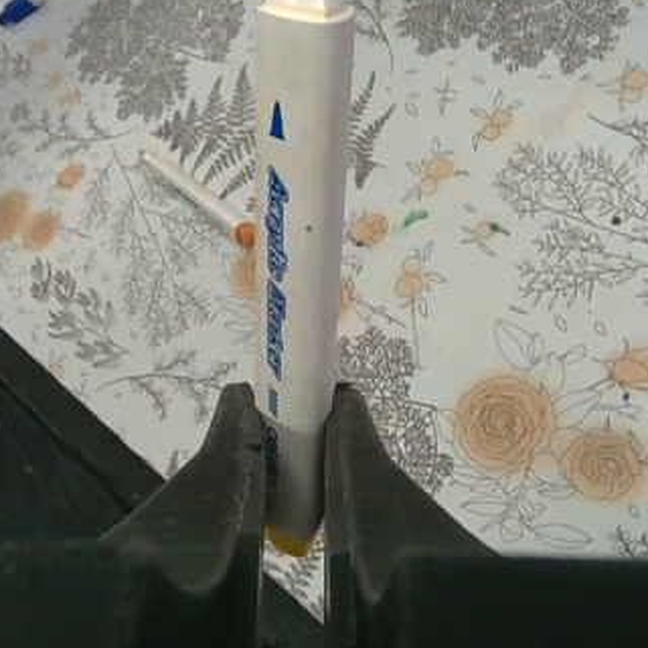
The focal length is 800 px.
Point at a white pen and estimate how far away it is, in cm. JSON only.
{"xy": [304, 15], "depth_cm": 9.4}
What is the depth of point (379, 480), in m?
0.098
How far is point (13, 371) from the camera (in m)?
0.464
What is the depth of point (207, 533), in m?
0.082
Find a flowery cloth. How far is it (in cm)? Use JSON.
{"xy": [638, 116], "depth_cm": 34.3}
